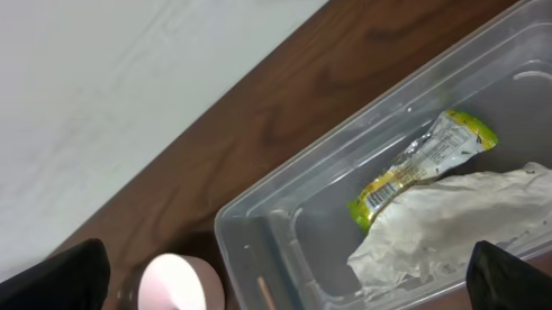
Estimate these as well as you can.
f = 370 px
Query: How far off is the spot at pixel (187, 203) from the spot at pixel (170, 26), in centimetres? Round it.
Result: 25
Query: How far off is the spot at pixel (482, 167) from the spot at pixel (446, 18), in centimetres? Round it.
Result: 14
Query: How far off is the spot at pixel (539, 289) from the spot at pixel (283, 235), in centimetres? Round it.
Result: 35
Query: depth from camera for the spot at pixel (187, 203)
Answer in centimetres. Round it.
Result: 51
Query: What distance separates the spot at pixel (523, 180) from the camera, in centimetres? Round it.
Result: 27
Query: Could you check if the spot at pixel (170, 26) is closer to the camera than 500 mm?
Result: Yes
